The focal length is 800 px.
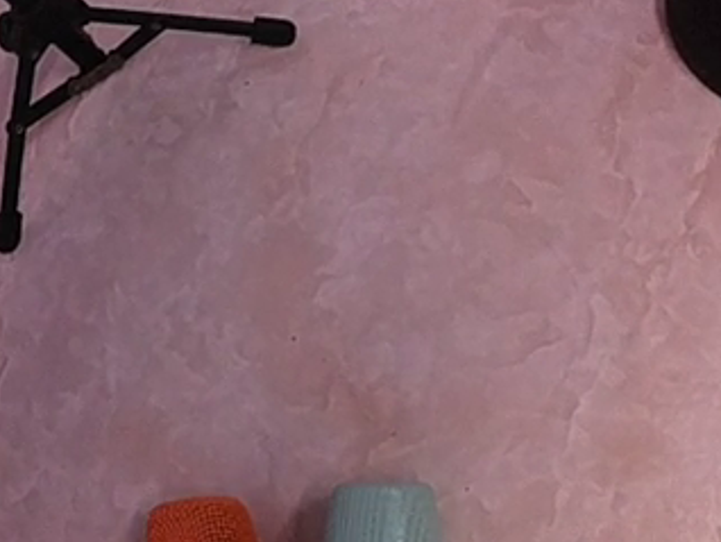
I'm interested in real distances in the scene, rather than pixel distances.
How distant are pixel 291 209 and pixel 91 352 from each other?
0.118m

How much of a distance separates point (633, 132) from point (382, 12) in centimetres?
13.7

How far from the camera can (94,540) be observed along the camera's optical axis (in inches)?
13.29

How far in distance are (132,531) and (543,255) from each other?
0.699 feet

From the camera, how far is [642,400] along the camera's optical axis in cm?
28.7

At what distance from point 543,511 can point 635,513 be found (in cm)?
3.5

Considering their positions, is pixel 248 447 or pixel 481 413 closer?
pixel 481 413

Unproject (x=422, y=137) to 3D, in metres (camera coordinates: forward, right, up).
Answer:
(0.349, 0.027, 0.059)

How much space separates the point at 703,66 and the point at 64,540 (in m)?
0.354

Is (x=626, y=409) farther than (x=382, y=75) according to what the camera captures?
No

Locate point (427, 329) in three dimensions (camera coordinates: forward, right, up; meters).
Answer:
(0.322, 0.027, -0.024)

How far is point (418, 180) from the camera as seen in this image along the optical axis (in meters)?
0.343

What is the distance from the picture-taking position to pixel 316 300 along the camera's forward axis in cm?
34.0

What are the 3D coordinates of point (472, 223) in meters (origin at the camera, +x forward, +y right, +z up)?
(0.330, 0.046, 0.020)

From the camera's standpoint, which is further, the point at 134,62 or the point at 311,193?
the point at 134,62

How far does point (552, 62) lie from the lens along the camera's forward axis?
0.341 meters

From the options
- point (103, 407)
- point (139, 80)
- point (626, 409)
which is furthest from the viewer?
point (139, 80)

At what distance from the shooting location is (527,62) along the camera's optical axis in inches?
13.59

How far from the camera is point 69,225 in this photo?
1.302 ft

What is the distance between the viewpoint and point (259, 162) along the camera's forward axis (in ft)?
1.218

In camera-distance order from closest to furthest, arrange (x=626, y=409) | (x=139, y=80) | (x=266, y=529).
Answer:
(x=626, y=409)
(x=266, y=529)
(x=139, y=80)

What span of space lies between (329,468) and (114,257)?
153 mm

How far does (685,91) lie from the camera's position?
31.8 centimetres
